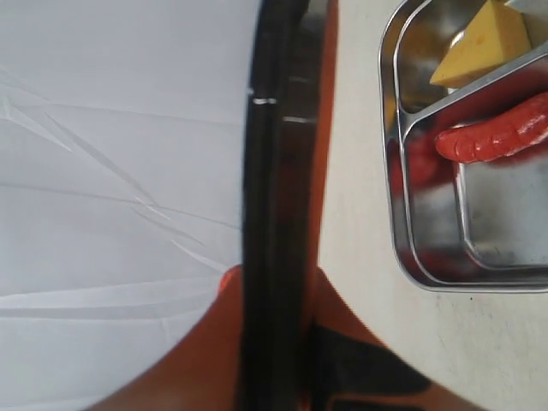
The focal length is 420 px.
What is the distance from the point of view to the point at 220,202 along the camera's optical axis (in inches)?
27.65

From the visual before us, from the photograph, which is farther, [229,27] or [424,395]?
[229,27]

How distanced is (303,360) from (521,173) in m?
0.277

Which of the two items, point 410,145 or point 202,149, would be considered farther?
point 202,149

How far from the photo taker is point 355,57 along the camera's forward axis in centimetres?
51.9

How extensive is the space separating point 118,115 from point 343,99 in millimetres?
343

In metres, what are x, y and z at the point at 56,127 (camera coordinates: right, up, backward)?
(-0.310, 0.085, -0.607)

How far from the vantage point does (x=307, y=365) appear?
8.2 cm

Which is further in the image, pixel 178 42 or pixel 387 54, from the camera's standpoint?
pixel 178 42

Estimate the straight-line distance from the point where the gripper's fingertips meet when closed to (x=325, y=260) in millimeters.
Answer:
435

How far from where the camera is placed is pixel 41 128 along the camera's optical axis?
0.599 metres

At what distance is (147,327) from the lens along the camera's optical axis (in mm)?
632

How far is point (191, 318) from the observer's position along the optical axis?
66.1 centimetres

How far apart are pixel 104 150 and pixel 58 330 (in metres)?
0.259

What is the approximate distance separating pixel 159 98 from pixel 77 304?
32.8 centimetres

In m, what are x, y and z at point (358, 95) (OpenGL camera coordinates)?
(0.102, 0.109, -0.506)

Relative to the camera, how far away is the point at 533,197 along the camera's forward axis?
0.944 ft

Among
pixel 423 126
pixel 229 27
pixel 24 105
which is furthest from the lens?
pixel 229 27

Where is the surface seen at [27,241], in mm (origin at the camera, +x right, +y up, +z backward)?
(-332, -74, -577)

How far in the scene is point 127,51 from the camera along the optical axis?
66.1 centimetres

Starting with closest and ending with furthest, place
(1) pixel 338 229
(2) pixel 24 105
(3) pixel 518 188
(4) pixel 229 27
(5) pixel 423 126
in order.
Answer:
(3) pixel 518 188, (5) pixel 423 126, (1) pixel 338 229, (2) pixel 24 105, (4) pixel 229 27

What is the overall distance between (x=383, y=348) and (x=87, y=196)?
61.1 cm

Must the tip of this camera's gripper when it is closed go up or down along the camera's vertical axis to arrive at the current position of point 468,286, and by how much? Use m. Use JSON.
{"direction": "down", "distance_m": 0.028}

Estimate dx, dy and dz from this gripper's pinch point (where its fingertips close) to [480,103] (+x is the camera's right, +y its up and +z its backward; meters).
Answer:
(0.141, 0.089, -0.173)

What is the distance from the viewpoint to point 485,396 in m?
0.311

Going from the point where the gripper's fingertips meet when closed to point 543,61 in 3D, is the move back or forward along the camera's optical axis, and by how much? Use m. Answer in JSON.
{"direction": "forward", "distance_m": 0.122}

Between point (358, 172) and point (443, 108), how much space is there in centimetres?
19.1
